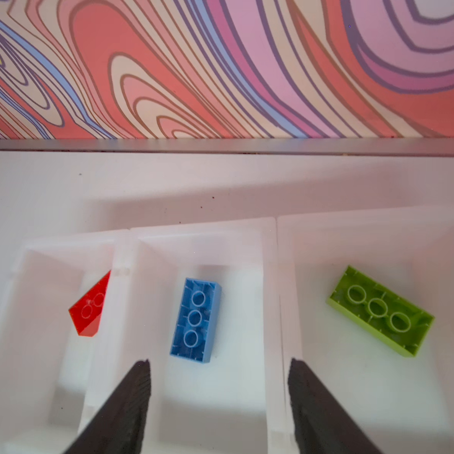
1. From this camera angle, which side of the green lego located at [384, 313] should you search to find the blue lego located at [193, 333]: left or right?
left
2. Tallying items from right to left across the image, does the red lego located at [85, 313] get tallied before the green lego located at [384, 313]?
no
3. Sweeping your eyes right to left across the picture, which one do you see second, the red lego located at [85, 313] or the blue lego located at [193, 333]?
the red lego
